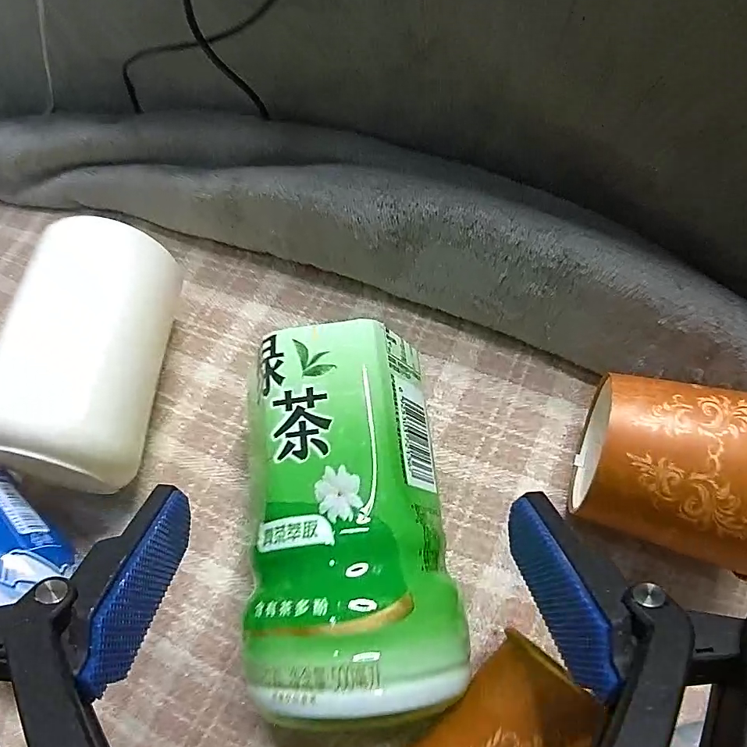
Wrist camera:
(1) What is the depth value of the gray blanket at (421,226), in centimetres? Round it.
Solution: 19
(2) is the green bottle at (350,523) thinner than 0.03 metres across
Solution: no
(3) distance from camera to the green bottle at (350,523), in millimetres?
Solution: 118
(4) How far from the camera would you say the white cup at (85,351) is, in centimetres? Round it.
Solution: 15
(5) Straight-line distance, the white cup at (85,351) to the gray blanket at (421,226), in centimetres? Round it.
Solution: 14
